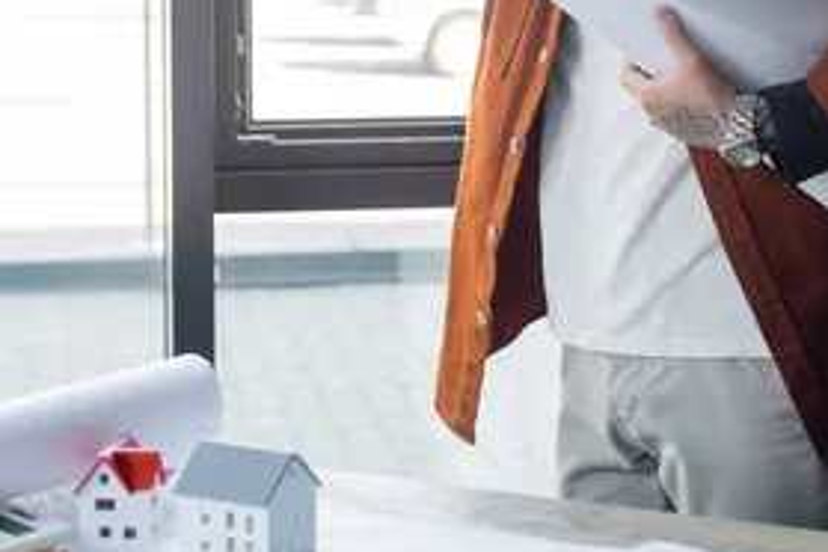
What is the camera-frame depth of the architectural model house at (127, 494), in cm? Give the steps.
Edge pixels: (122, 438), (122, 549)
Real size parallel to the image plane: about 7.7 cm
Size in pixels = 549 - 438 = 111 px
Focal length: about 2270 px
Distance = focal length * real size / size in pixels = 2270 * 7.7 / 111 = 157.5 cm
